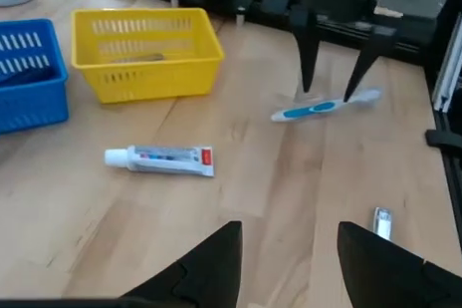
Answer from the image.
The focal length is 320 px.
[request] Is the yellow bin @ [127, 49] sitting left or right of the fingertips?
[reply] Left!
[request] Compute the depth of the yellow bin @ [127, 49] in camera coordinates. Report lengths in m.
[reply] Close to 0.410 m.
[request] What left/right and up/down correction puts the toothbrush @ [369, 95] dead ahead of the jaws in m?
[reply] Just 0.130 m to the right and 0.019 m up.
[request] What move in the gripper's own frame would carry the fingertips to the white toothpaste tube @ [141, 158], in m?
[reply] In the end effector's own frame, reaching the white toothpaste tube @ [141, 158] takes a move of 0.123 m to the left, 0.026 m down and 0.192 m forward.
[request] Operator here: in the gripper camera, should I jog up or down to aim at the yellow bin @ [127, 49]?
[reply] Camera frame says up.
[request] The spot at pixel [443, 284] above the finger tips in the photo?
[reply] No.
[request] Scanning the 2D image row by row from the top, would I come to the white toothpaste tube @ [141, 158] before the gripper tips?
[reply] Yes.
